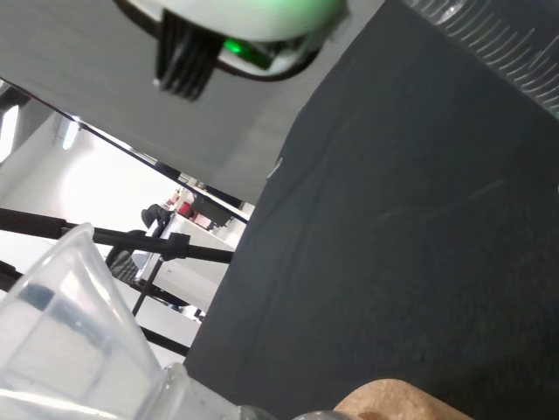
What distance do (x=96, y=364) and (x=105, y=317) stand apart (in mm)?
11

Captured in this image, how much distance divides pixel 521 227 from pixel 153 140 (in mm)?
1975

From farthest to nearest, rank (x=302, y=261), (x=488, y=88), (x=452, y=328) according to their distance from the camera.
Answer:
1. (x=302, y=261)
2. (x=488, y=88)
3. (x=452, y=328)

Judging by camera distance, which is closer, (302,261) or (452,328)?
(452,328)

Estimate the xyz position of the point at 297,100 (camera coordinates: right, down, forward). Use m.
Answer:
(0.051, -0.364, 1.752)

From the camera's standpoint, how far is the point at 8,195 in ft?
19.030

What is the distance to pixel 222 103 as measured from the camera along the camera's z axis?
1830 mm

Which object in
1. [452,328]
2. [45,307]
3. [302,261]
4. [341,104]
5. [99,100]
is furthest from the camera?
[99,100]

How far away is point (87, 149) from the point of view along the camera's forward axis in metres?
6.046

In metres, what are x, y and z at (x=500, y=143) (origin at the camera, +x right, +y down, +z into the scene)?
(0.100, -0.031, 0.246)

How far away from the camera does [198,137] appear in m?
1.998

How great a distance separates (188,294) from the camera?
3.101 metres

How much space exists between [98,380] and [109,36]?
173.3cm

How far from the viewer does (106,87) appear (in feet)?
6.140

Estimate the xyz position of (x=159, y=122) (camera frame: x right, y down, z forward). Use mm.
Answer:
(-450, -327, 1966)

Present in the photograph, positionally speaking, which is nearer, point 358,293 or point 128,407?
point 128,407

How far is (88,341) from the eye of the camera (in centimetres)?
12.7

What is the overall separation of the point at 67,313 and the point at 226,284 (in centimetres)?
53.7

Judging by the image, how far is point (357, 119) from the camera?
51.5cm

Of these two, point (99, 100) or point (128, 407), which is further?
point (99, 100)

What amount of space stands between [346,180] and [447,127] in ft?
0.449

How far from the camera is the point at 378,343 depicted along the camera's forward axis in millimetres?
245

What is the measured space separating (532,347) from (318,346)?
0.515ft
